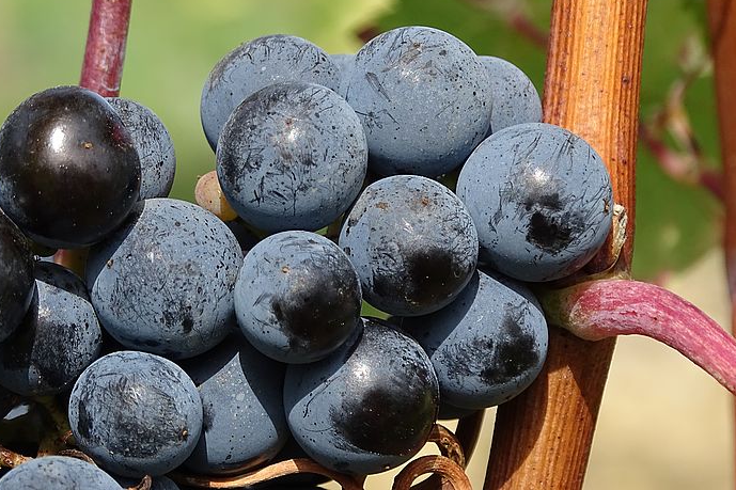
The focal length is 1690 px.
Distance (the pink vine stem @ x=684, y=337, the dark purple grape @ x=65, y=167) ... 0.059 meters.
distance camera to the grape @ x=537, y=201 ... 0.160 meters.
the pink vine stem @ x=684, y=337 depth (from camera) ... 0.159 meters.
depth to the dark purple grape @ x=65, y=167 ... 0.150 meters.
the spot at x=408, y=117 distance to camera ... 0.160 meters.
